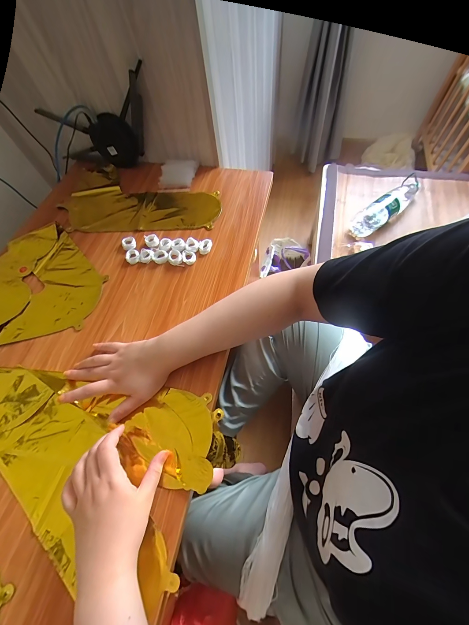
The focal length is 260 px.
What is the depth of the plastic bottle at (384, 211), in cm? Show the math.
Opposite edges: (349, 234), (419, 183)
Actual size: about 31.9 cm
Size in pixels = sqrt((419 - 349)^2 + (234 - 183)^2) = 87 px
Distance = focal length * actual size / size in pixels = 260 * 31.9 / 87 = 95.3 cm
